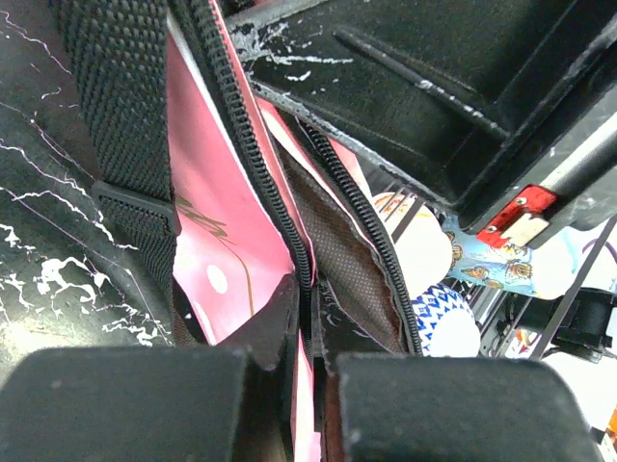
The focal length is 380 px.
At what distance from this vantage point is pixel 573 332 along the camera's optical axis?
461 millimetres

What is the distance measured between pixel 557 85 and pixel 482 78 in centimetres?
1.9

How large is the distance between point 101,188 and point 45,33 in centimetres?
20.5

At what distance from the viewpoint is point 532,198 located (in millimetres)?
86

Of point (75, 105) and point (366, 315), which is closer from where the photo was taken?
point (366, 315)

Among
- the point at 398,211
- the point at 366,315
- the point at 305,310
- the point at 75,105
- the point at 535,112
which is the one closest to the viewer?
the point at 535,112

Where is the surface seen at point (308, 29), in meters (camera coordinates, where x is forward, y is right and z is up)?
(0.092, 0.000, 0.050)

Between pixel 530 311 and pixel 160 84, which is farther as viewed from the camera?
pixel 530 311

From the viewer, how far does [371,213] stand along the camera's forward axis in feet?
0.406

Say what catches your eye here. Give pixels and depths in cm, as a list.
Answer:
- black webbing strap (120, 95): 9.2 cm
- black zipper (246, 155): 10.5 cm

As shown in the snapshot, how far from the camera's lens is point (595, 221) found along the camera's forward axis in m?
0.085

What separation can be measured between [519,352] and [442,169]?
575mm

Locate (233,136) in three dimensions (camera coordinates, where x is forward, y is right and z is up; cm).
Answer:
(10.4, -2.1, 2.7)

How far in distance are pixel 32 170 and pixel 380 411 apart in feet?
0.953

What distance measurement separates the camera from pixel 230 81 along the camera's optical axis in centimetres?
9.3

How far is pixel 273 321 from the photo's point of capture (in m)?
0.094

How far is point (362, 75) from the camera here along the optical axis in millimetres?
96

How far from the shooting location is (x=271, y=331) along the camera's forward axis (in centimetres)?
8.8
